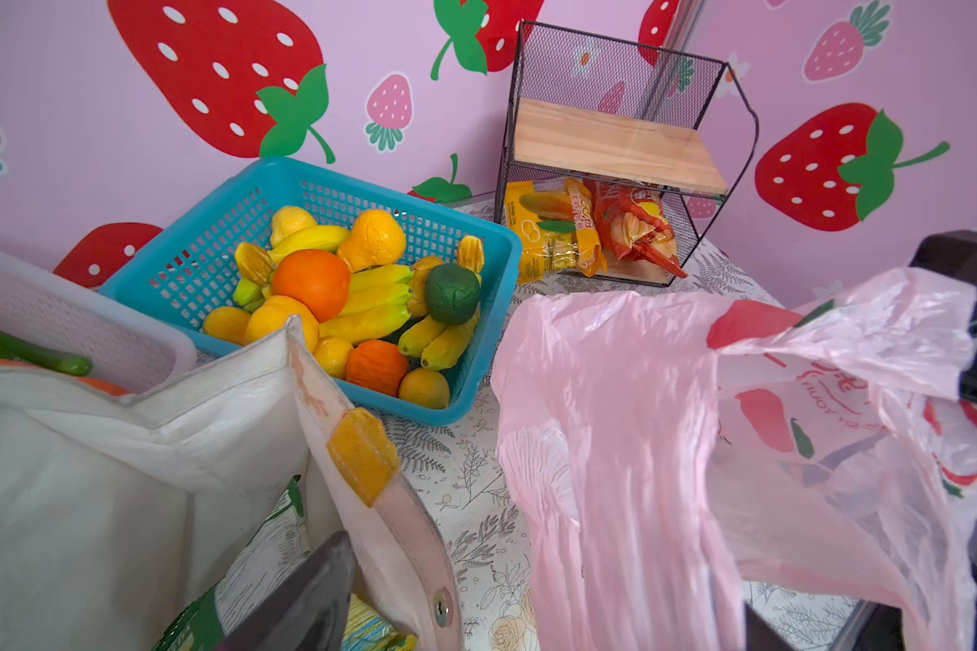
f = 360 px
Looking at a transparency of this image from the side where it reads correctly, is the bag at (143, 485) to the right or left?
Answer: Left.
Between saying the bag at (143, 485) is on the photo's right and saying it is on the photo's left, which is the mistake, the second or the first?
Answer: The first.
